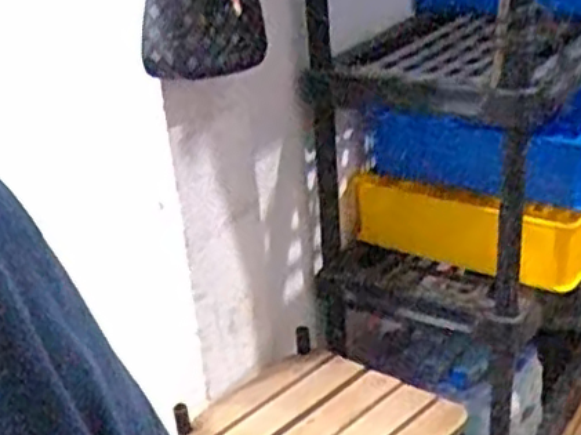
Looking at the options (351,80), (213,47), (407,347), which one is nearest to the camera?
(213,47)

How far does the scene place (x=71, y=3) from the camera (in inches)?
49.48

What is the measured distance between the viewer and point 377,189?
176.4cm

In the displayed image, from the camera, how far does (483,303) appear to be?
1.63m

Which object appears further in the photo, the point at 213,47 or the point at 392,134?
the point at 392,134

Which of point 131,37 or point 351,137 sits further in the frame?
point 351,137

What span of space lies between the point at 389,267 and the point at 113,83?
0.75 meters

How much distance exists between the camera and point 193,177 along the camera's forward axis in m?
1.32

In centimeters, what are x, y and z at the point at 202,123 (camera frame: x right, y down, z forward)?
(-13.6, -14.5, 130.0)

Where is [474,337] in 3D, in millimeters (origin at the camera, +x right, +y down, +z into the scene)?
(342, 224, 1586)

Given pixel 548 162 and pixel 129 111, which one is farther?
pixel 548 162

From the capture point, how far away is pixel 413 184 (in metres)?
1.75

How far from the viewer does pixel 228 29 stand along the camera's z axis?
1196mm

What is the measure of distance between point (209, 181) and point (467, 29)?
0.68 m

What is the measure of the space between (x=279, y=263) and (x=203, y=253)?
33.9 cm

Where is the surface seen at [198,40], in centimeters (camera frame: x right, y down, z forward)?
(-12.9, -24.5, 117.4)

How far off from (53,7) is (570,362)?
1626mm

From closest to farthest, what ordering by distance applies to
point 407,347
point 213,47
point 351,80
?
point 213,47
point 351,80
point 407,347

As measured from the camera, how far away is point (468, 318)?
160.8 centimetres

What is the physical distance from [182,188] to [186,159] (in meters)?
0.05

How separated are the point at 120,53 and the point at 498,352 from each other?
863 millimetres

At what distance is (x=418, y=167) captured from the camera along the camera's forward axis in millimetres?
1662

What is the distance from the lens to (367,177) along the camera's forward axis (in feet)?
5.95
